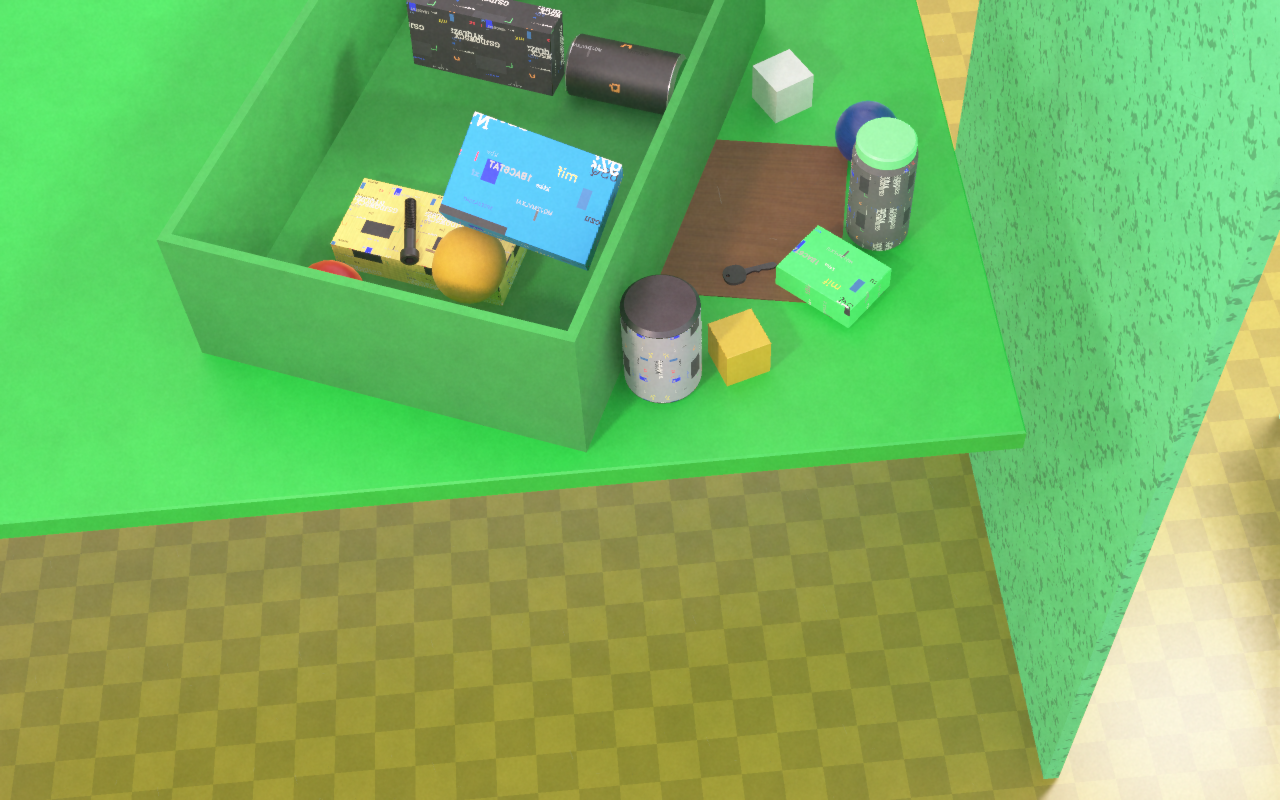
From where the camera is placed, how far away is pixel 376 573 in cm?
249.7

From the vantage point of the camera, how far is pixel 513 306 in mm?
1720

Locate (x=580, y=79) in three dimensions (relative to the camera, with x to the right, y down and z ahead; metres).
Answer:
(-0.063, -0.338, 1.836)

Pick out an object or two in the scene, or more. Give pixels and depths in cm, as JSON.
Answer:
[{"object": "cube", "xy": [782, 86], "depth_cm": 182.1}, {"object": "key", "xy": [741, 273], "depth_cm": 173.1}]

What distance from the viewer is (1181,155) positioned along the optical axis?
1542 mm

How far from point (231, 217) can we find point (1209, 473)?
1.529 metres

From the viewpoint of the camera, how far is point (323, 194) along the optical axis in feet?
5.954

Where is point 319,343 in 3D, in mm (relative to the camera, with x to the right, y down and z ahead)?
(-298, -53, 1619)

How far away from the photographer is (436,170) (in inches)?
71.99

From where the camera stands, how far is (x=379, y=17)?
189.5 centimetres

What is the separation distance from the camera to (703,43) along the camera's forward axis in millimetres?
1685

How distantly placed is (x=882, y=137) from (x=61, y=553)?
146.8cm

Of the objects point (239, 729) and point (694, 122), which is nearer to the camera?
point (694, 122)

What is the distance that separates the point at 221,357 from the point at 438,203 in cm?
26.3

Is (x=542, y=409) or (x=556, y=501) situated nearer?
(x=542, y=409)

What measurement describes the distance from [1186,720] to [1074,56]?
3.156 feet

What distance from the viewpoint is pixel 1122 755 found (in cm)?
229.7

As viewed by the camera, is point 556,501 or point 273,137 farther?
point 556,501
